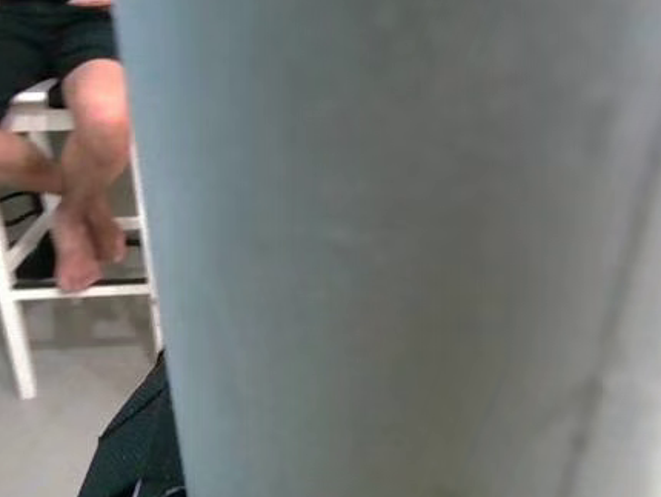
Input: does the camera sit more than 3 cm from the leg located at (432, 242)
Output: yep
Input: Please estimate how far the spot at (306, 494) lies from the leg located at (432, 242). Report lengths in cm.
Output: 2.6 cm
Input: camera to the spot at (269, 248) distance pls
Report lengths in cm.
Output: Somewhere near 4.6 cm.
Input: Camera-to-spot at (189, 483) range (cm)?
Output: I'd say 6.2 cm.
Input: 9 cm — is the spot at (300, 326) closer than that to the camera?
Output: yep
